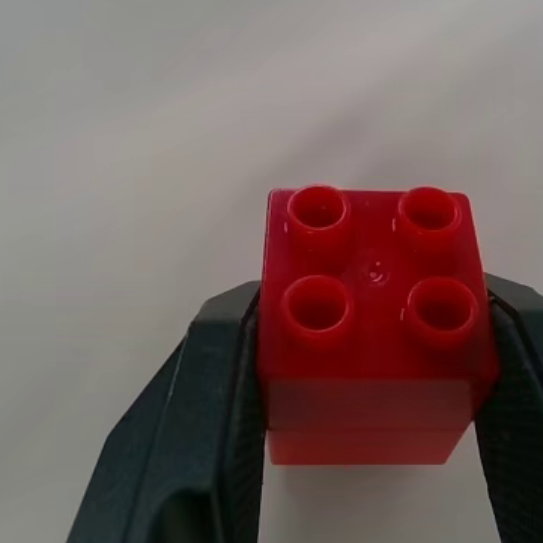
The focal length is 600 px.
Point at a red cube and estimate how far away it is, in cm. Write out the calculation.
Pixel: (379, 364)
Opposite edges: (259, 324), (488, 324)
Size in the image = 488 - 259 = 229 px
Actual size ≈ 3.0 cm
Distance = focal length * actual size / size in the image = 600 * 3.0 / 229 = 7.9 cm
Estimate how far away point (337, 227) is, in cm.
8.1
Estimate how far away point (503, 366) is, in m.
0.074
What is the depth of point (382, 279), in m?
0.080
